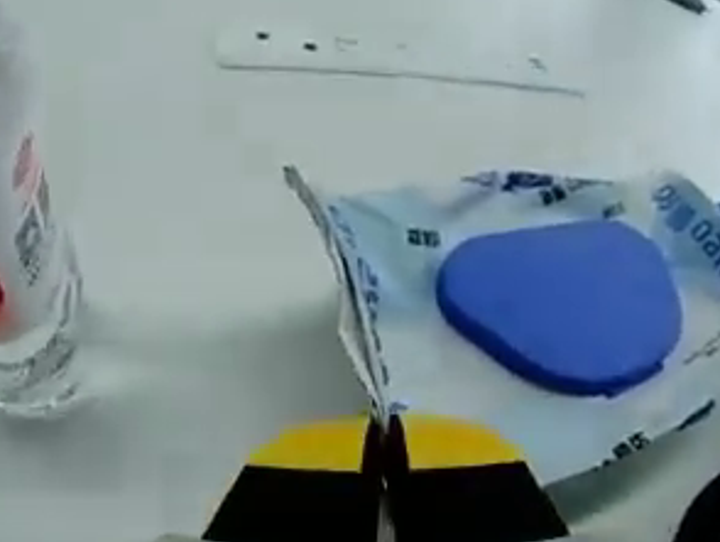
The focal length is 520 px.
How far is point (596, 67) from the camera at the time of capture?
430mm

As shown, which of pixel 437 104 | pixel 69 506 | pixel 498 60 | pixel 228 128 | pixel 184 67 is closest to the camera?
pixel 69 506

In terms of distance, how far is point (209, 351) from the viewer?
7.45 inches

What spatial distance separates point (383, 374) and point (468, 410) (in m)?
0.028

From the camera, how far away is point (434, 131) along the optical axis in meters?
0.302

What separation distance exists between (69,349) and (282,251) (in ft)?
0.344

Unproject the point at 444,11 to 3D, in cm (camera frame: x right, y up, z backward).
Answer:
(7.6, 23.0, -41.8)

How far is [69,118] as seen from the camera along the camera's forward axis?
0.239m

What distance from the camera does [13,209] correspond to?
3.58 inches

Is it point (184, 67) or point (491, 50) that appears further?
point (491, 50)

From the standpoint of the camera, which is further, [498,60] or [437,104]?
[498,60]

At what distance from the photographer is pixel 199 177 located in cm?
23.8

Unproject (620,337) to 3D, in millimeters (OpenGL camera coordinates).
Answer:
(89, -25, -161)

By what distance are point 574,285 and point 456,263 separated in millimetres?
44

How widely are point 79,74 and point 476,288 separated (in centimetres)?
25.7

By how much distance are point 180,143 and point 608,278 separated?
209mm

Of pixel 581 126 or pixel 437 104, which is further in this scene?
pixel 581 126

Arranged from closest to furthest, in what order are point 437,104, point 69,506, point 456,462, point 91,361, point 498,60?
point 456,462 < point 69,506 < point 91,361 < point 437,104 < point 498,60

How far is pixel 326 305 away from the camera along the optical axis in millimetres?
214

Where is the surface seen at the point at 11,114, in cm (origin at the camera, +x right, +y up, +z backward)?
(-7.2, 2.9, -8.5)

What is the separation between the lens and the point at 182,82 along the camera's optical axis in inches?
10.92

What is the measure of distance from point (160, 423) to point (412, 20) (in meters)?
0.357

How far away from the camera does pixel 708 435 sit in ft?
0.697
